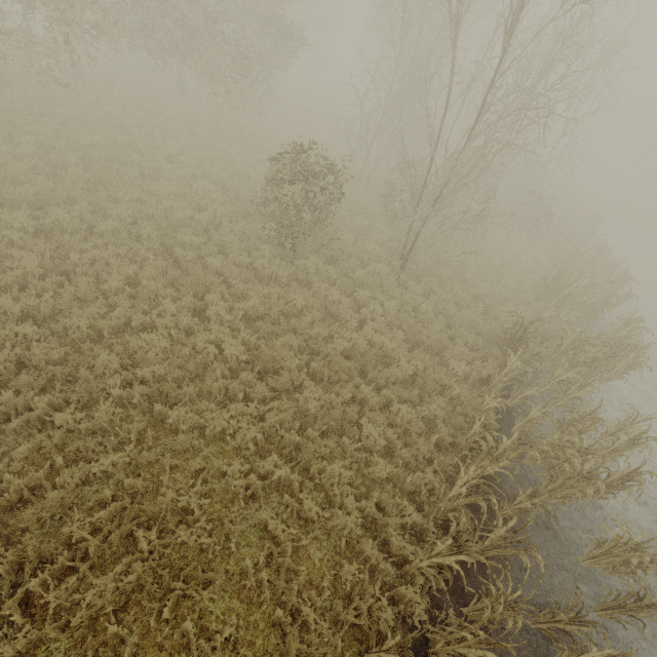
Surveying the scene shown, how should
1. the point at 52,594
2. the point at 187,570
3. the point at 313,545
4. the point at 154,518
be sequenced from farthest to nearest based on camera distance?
the point at 313,545
the point at 154,518
the point at 187,570
the point at 52,594

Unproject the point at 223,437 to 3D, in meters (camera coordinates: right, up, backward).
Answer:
(-1.93, -2.00, -6.01)

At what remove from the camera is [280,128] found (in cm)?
2028

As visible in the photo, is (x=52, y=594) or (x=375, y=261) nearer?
(x=52, y=594)

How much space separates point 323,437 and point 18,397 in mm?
5128

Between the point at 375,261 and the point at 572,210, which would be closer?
the point at 375,261

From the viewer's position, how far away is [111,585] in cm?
381

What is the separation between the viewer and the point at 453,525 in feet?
16.0

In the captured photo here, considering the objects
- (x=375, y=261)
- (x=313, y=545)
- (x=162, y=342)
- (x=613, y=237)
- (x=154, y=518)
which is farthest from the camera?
(x=613, y=237)

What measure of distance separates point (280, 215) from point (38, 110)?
10.2m

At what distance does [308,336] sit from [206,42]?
15897mm

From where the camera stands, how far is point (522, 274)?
640 inches

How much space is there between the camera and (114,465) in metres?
5.18

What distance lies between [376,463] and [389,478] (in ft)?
1.55

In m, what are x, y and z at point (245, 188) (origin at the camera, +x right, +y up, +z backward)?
(-3.20, 5.42, -12.71)

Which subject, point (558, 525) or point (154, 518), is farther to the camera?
point (558, 525)

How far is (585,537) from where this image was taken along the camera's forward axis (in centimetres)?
691

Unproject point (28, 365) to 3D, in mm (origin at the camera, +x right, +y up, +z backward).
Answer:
(-5270, -658, -5766)

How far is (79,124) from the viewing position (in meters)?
12.9

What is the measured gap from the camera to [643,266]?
85.8ft

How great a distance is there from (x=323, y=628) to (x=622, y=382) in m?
13.4

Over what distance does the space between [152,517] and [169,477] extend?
591 millimetres

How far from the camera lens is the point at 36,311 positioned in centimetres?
669
